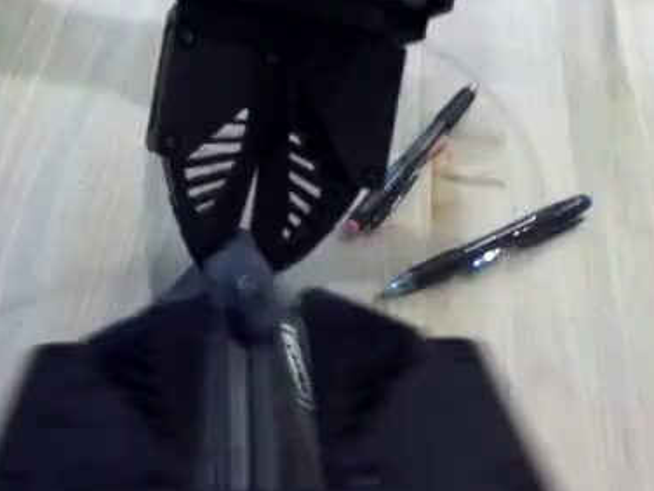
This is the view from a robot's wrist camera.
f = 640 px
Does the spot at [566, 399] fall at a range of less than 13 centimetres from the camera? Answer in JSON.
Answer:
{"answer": false}
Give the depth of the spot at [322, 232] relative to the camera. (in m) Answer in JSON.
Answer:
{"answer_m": 0.243}
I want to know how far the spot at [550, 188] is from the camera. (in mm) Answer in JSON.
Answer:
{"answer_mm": 395}
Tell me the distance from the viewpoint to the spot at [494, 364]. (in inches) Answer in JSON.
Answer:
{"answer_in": 13.1}
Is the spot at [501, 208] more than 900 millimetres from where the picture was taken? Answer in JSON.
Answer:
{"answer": false}
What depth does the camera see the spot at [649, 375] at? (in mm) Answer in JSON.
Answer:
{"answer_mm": 352}
